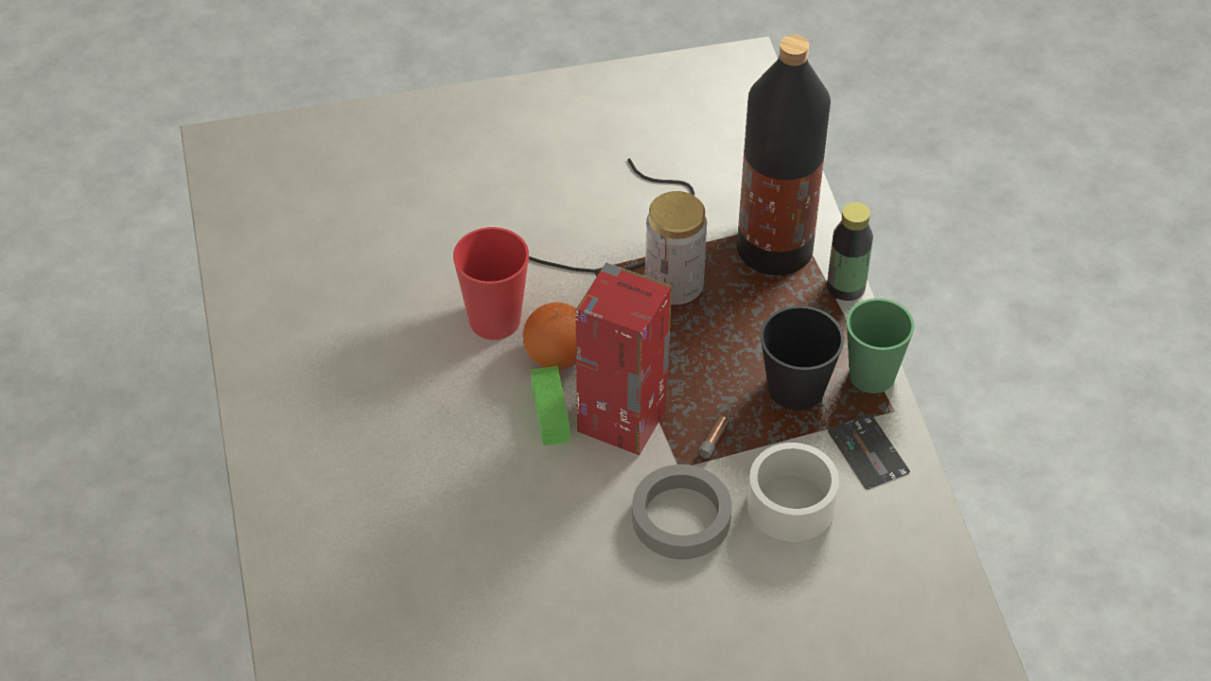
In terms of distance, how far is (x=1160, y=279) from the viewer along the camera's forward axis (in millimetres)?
3347

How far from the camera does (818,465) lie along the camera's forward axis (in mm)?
2184

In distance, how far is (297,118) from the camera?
2.556 m

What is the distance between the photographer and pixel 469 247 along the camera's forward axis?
2299 mm

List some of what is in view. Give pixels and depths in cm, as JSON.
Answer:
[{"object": "cup", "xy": [877, 342], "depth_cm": 229.9}]

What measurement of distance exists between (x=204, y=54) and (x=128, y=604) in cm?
112.7

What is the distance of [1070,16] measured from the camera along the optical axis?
374.3cm

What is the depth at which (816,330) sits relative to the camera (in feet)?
7.433

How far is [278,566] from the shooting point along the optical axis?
2144mm

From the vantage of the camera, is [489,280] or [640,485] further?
[489,280]

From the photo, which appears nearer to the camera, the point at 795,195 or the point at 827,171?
the point at 795,195

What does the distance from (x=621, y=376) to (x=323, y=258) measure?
0.450m

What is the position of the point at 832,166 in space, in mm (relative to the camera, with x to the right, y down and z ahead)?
(376, -288, 3504)

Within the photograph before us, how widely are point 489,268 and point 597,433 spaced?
235 millimetres

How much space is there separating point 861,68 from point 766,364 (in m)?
1.529

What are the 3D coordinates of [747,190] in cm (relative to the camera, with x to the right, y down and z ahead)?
(15.6, -16.5, 232.2)

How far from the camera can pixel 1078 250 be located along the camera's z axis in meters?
3.387

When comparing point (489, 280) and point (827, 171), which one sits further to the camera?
point (827, 171)
